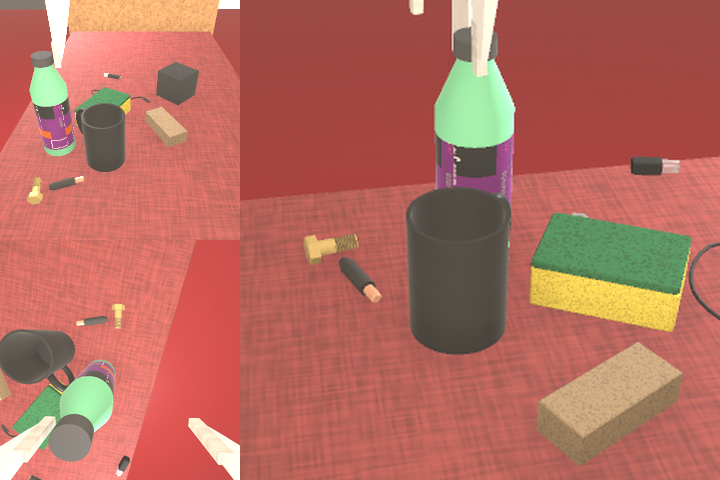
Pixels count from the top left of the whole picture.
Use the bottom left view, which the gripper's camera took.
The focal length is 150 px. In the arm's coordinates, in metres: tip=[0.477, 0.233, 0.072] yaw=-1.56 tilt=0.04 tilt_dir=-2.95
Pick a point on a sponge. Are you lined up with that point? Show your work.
Sponge: pixel (40, 410)
Where the gripper would land: (120, 371)
Gap right in the picture ≈ -0.133 m
Gap up in the picture ≈ -0.058 m
Picture right, in the arm's axes = (cos(yaw), sin(yaw)) = (cos(-1.56), sin(-1.56)) = (0.011, -1.000)
Picture up, in the arm's axes = (-sin(yaw), cos(yaw)) = (1.000, 0.011)
Move = gap right · picture right + gap up · picture up = -0.133 · (0.011, -1.000) + (-0.058) · (1.000, 0.011) = (-0.059, 0.132) m
New position = tip + move = (0.477, 0.233) + (-0.059, 0.132) = (0.418, 0.365) m
Length of the move = √((-0.059)² + 0.132²) = 0.145 m
Lined up (within 0.02 m)? 0.145 ≥ 0.02, so no
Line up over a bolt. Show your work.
Bolt: pixel (118, 314)
Where the gripper would land: (120, 371)
Gap right in the picture ≈ -0.005 m
Gap up in the picture ≈ 0.100 m
Picture right, in the arm's axes = (cos(yaw), sin(yaw)) = (cos(-1.56), sin(-1.56)) = (0.011, -1.000)
Picture up, in the arm's axes = (-sin(yaw), cos(yaw)) = (1.000, 0.011)
Move = gap right · picture right + gap up · picture up = -0.005 · (0.011, -1.000) + 0.100 · (1.000, 0.011) = (0.100, 0.006) m
New position = tip + move = (0.477, 0.233) + (0.100, 0.006) = (0.577, 0.239) m
Length of the move = √(0.100² + 0.006²) = 0.100 m
Lined up already (within 0.02 m)? 0.100 ≥ 0.02, so no
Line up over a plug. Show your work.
Plug: pixel (92, 321)
Where the gripper would land: (120, 371)
Gap right in the picture ≈ -0.047 m
Gap up in the picture ≈ 0.090 m
Picture right, in the arm's axes = (cos(yaw), sin(yaw)) = (cos(-1.56), sin(-1.56)) = (0.011, -1.000)
Picture up, in the arm's axes = (-sin(yaw), cos(yaw)) = (1.000, 0.011)
Move = gap right · picture right + gap up · picture up = -0.047 · (0.011, -1.000) + 0.090 · (1.000, 0.011) = (0.089, 0.048) m
New position = tip + move = (0.477, 0.233) + (0.089, 0.048) = (0.566, 0.281) m
Length of the move = √(0.089² + 0.048²) = 0.101 m
Lined up already (within 0.02 m)? 0.101 ≥ 0.02, so no
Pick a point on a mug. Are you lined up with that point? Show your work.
Mug: pixel (35, 356)
Where the gripper would land: (120, 371)
Gap right in the picture ≈ -0.145 m
Gap up in the picture ≈ 0.031 m
Picture right, in the arm's axes = (cos(yaw), sin(yaw)) = (cos(-1.56), sin(-1.56)) = (0.011, -1.000)
Picture up, in the arm's axes = (-sin(yaw), cos(yaw)) = (1.000, 0.011)
Move = gap right · picture right + gap up · picture up = -0.145 · (0.011, -1.000) + 0.031 · (1.000, 0.011) = (0.029, 0.145) m
New position = tip + move = (0.477, 0.233) + (0.029, 0.145) = (0.506, 0.378) m
Length of the move = √(0.029² + 0.145²) = 0.148 m
Lined up (within 0.02 m)? 0.148 ≥ 0.02, so no
